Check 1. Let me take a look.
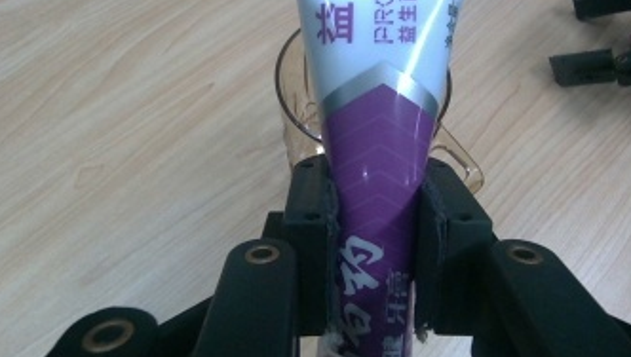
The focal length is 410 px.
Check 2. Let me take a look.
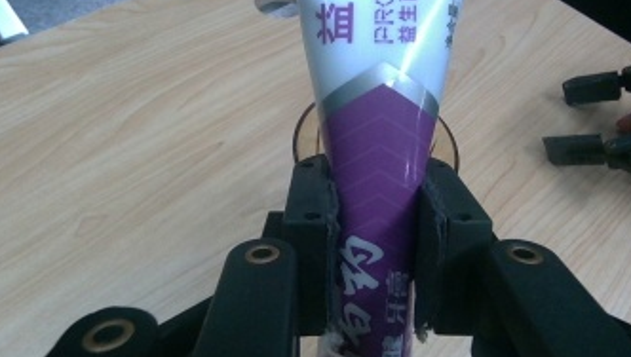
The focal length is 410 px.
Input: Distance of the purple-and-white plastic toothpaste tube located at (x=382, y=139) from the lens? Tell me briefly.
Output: Roughly 3.1 inches.
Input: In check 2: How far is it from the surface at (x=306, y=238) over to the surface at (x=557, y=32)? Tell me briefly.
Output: Straight line: 17.5 inches.
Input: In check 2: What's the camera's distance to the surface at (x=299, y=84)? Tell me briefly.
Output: The surface at (x=299, y=84) sits about 13.6 inches away.
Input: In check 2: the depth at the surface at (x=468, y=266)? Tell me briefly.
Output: Approximately 2.9 inches.
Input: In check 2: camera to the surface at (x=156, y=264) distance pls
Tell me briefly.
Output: Approximately 10.1 inches.
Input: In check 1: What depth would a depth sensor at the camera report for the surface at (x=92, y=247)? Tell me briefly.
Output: Its depth is about 9.9 inches.
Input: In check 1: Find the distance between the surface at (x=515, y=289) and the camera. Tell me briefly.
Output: That's 2.4 inches.
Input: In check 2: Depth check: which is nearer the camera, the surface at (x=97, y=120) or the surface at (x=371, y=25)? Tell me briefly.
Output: The surface at (x=371, y=25), it seems.
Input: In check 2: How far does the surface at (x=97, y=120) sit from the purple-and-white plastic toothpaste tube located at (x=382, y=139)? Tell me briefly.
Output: Just about 11.5 inches.
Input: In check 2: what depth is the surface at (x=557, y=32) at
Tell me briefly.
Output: 16.0 inches.
